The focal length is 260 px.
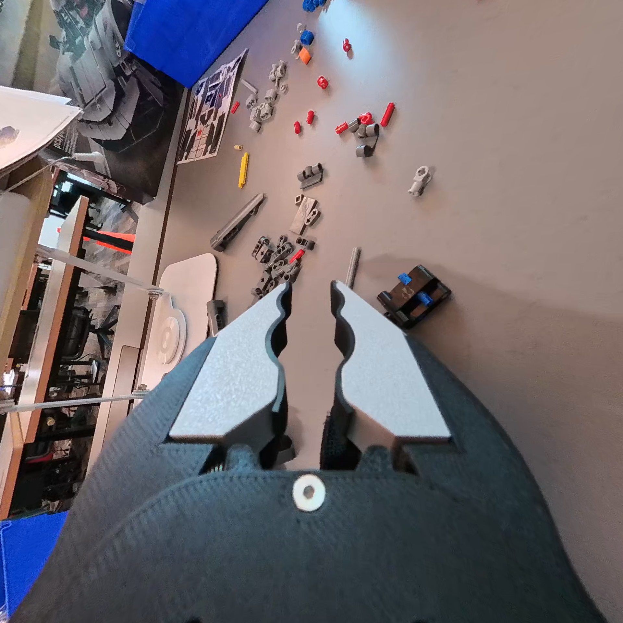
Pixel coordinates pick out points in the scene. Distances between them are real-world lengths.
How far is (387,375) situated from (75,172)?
2.105 ft

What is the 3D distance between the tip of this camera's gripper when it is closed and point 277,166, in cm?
18.4

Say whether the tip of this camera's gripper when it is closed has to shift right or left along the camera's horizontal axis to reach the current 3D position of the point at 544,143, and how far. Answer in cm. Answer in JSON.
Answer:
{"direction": "right", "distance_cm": 11.5}

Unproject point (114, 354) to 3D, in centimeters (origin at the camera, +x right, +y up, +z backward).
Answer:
(-38.9, -8.5, -51.7)

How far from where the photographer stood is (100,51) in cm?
42.4

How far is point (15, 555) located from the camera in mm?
332

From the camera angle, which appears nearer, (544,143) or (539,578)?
(539,578)

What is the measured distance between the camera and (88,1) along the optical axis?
404 millimetres

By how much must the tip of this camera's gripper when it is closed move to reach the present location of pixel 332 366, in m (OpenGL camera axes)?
(0.015, -0.055, -0.035)

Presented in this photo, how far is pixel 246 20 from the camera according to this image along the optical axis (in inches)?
14.64

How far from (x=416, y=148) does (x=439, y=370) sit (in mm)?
160

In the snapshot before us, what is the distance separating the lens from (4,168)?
0.204 m

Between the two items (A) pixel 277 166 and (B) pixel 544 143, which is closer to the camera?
(B) pixel 544 143

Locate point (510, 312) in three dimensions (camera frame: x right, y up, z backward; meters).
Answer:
(0.096, -0.001, -0.127)

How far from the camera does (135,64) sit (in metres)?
0.458

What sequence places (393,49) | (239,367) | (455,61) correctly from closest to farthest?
(239,367), (455,61), (393,49)

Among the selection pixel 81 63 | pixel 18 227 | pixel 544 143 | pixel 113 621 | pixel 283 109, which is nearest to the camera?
pixel 113 621

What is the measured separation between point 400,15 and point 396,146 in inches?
4.43

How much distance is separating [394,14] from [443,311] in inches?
9.47

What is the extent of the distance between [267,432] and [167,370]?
1.047ft

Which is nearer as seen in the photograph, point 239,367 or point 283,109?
point 239,367

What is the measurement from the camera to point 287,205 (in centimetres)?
25.2

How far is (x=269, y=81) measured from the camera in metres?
0.312

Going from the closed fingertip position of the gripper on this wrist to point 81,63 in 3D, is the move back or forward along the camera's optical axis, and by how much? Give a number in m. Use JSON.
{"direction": "forward", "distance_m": 0.260}

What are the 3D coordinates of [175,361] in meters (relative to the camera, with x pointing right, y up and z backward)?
(-0.170, -0.062, -0.325)

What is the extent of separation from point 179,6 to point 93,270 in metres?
0.382

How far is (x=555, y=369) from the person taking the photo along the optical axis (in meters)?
0.113
